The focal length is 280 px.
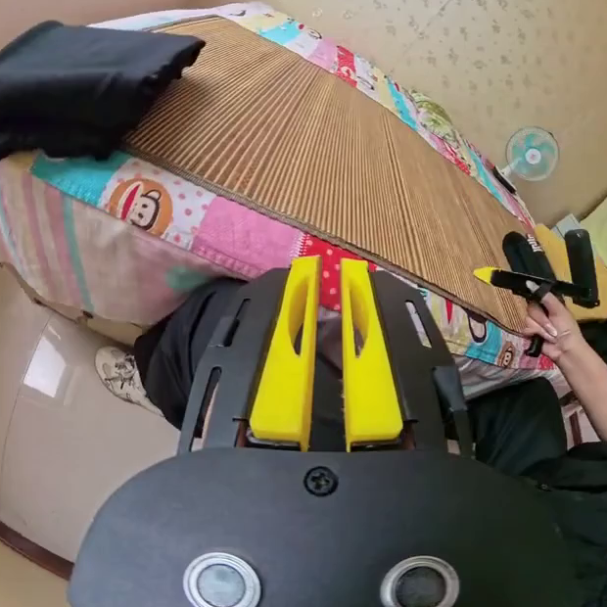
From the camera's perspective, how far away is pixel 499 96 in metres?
1.375

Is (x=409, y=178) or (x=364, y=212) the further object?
(x=409, y=178)

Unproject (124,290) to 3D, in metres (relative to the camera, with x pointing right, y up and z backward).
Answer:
(-0.300, 0.014, -0.415)

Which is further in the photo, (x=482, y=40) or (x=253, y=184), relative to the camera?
(x=482, y=40)

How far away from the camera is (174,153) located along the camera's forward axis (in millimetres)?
361

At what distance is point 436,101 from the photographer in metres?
1.557

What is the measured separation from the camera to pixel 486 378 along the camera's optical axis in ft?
2.133

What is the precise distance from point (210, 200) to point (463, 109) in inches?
88.38

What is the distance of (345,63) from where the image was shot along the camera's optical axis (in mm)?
1154

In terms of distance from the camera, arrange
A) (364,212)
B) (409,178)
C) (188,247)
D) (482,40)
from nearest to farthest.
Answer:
1. (188,247)
2. (364,212)
3. (409,178)
4. (482,40)

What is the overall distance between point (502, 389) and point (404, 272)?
61.4 centimetres

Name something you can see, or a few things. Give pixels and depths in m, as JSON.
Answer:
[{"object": "bright patchwork cartoon-print sheet", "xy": [153, 208], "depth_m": 0.321}, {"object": "ribbed tan woven-reed mat", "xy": [319, 159], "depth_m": 0.535}]

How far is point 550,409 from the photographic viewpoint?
564 mm

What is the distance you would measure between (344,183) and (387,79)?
1600 millimetres

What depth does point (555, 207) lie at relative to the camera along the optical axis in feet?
6.563

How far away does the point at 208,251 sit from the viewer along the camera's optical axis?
34.6cm

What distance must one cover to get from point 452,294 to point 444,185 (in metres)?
0.602

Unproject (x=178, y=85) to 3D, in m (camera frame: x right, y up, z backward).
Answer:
(-0.281, 0.442, -0.437)
